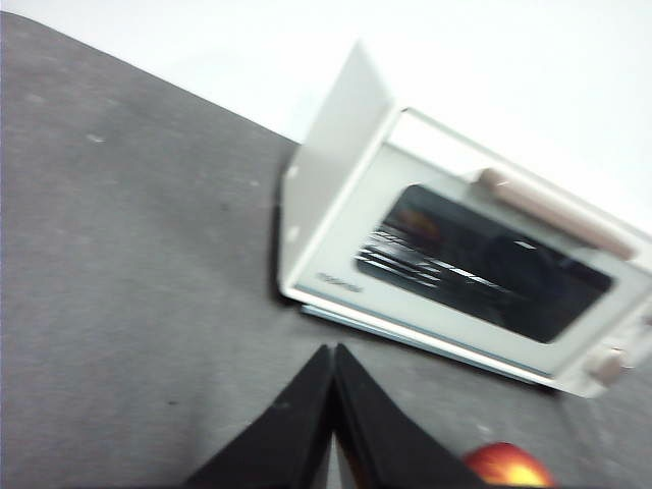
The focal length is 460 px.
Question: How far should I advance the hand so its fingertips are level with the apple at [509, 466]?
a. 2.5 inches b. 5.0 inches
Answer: b. 5.0 inches

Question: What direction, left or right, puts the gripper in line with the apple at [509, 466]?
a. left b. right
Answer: b. right

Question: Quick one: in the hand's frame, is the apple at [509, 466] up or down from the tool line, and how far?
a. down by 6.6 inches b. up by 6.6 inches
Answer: a. down by 6.6 inches

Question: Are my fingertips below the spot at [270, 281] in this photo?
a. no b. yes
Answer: b. yes

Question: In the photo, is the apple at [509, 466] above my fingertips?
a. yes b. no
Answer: b. no

